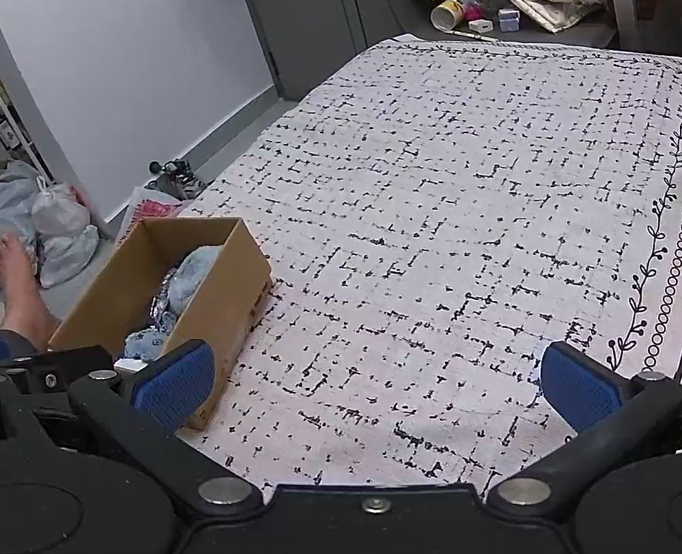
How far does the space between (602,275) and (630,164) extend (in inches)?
6.70

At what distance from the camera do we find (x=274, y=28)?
5.706 ft

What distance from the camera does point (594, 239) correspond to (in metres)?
0.44

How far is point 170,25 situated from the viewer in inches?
58.78

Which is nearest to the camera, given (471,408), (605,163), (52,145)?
(471,408)

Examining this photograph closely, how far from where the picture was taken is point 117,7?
1.32 meters

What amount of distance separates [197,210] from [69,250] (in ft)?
3.26

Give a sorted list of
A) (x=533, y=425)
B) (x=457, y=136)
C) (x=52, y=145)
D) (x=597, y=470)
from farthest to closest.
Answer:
(x=52, y=145), (x=457, y=136), (x=533, y=425), (x=597, y=470)

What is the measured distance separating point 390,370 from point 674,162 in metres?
0.39

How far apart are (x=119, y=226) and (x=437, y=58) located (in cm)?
117.4

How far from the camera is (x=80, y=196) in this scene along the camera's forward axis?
1484mm

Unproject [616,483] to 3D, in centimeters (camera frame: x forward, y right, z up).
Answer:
(5.5, 3.5, -2.8)

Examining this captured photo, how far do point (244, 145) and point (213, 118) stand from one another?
0.16 metres

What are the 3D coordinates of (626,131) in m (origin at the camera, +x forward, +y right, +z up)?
(0.531, 0.345, 0.170)

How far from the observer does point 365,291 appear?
0.51 m

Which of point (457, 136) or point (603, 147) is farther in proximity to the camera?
point (457, 136)

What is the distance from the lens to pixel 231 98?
180.3 cm

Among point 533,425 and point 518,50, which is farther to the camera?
point 518,50

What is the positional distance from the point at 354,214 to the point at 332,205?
0.04m

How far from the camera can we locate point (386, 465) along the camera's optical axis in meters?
0.36

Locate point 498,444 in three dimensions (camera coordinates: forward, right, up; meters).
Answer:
(0.336, 0.108, -0.120)

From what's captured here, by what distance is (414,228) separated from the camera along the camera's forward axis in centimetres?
54.5

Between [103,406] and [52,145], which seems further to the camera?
[52,145]
